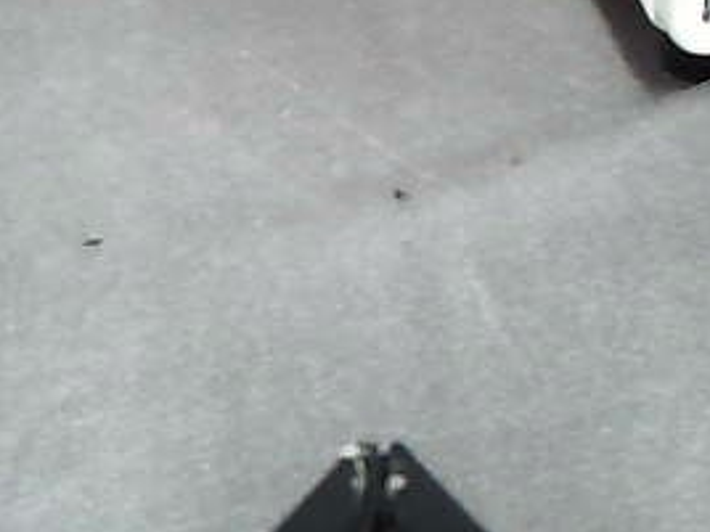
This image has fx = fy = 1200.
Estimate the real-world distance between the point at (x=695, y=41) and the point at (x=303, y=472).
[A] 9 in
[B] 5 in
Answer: B
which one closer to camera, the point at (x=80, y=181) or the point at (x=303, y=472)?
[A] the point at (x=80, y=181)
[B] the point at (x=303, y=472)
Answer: B
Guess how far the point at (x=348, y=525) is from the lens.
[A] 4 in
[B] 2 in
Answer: A
